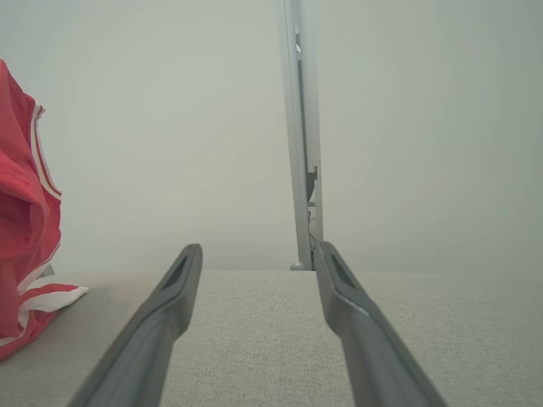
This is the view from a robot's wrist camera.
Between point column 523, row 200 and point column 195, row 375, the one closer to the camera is point column 195, row 375.
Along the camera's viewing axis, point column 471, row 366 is 25 centimeters out.
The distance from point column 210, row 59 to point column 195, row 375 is 65 centimeters.
